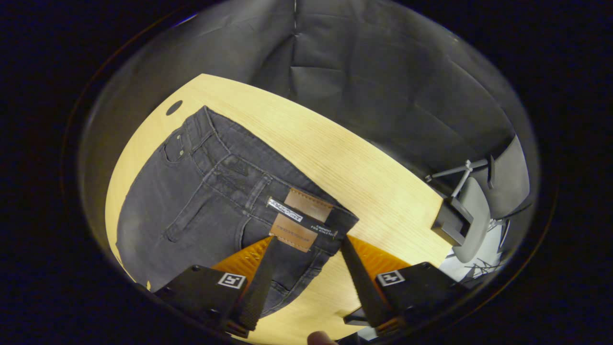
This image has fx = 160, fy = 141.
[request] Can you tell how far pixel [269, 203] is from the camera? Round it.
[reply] Around 15 centimeters.
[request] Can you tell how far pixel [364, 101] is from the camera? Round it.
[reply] Around 63 centimeters.
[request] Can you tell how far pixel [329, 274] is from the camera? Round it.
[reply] Around 13 centimeters.
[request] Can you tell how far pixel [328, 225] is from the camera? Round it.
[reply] Around 14 centimeters.
